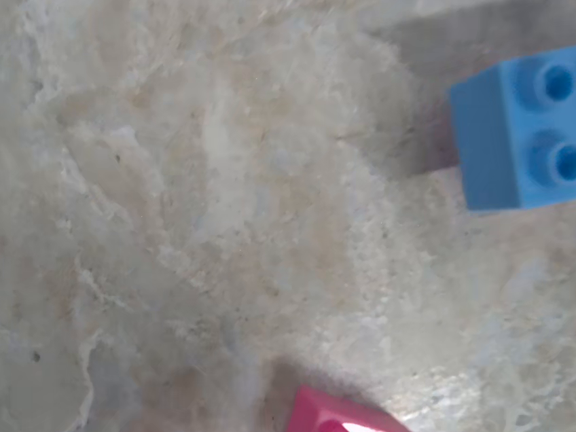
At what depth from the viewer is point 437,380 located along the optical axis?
15.7 cm

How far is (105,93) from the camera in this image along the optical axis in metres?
0.13

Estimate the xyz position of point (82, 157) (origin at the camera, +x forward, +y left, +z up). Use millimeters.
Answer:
(128, 61, 16)

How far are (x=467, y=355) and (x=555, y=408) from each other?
33 mm

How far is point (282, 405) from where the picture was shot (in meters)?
0.14

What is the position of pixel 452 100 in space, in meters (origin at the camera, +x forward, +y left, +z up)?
(0.134, -0.040, 0.028)

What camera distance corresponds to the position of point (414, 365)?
15.4cm

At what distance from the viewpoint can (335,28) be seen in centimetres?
14.9

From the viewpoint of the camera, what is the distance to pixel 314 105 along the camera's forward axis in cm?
14.7

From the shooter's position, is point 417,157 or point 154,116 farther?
point 417,157

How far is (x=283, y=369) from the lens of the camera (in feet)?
0.47

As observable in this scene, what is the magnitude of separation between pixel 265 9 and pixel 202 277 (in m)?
0.08

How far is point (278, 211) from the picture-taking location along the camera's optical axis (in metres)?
0.14

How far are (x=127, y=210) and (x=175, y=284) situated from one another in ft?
0.08

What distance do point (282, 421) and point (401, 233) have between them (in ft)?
0.22

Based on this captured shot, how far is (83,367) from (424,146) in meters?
0.12

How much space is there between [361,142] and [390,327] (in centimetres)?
5.4

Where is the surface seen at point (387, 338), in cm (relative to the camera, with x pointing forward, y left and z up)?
(15.2, -2.9, -3.6)

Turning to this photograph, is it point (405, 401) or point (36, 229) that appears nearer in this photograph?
point (36, 229)

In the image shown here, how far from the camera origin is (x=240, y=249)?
5.52 inches

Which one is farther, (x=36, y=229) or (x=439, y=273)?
(x=439, y=273)
